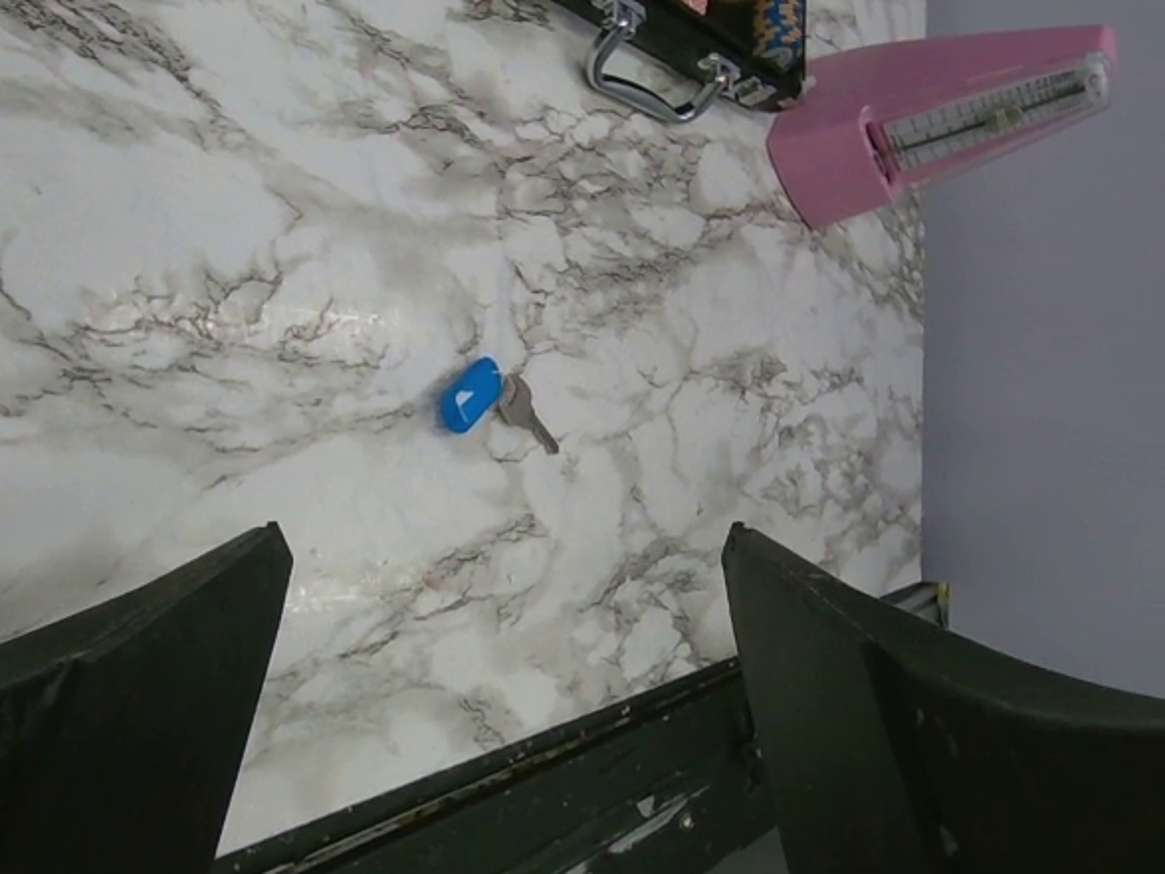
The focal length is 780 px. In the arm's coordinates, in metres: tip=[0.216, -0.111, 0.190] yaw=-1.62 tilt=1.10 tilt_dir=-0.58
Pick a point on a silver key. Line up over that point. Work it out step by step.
Silver key: at (516, 409)
Going straight down, the gripper lands at: (162, 504)
Error right in the image ≈ 0.171 m
Error up in the image ≈ 0.040 m
Image right, in the arm's axes = (cos(yaw), sin(yaw)) = (cos(-1.62), sin(-1.62)) = (-0.049, -0.999)
Image up, in the arm's axes = (-sin(yaw), cos(yaw)) = (0.999, -0.049)
Move = error right × image right + error up × image up = 0.171 × (-0.049, -0.999) + 0.040 × (0.999, -0.049) = (0.032, -0.173) m
New position = tip + move = (0.216, -0.111) + (0.032, -0.173) = (0.248, -0.284) m
Distance to move = √(0.032² + (-0.173)²) = 0.176 m
Lined up already (within 0.02 m)? 0.176 ≥ 0.02, so no
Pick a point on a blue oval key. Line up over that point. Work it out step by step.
Blue oval key: at (472, 395)
Going straight down, the gripper lands at: (162, 504)
Error right in the image ≈ 0.136 m
Error up in the image ≈ 0.046 m
Image right, in the arm's axes = (cos(yaw), sin(yaw)) = (cos(-1.62), sin(-1.62)) = (-0.049, -0.999)
Image up, in the arm's axes = (-sin(yaw), cos(yaw)) = (0.999, -0.049)
Move = error right × image right + error up × image up = 0.136 × (-0.049, -0.999) + 0.046 × (0.999, -0.049) = (0.039, -0.138) m
New position = tip + move = (0.216, -0.111) + (0.039, -0.138) = (0.255, -0.249) m
Distance to move = √(0.039² + (-0.138)²) = 0.143 m
Lined up already (within 0.02 m)? 0.143 ≥ 0.02, so no
